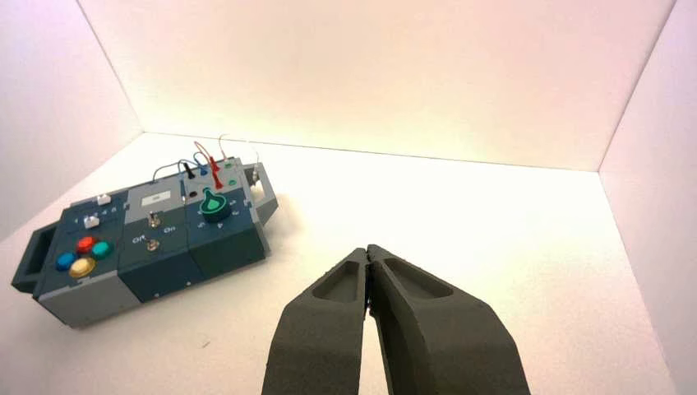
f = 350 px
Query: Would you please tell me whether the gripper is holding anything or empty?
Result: It's empty.
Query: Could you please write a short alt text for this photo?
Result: A dark gripper points towards a control box with buttons, switches and wires on a pale surface.
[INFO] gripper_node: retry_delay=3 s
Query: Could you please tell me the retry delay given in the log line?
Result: 3 s
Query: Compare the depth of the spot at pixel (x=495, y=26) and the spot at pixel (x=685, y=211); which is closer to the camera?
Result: The spot at pixel (x=685, y=211)
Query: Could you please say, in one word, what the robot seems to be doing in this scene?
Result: Reaching
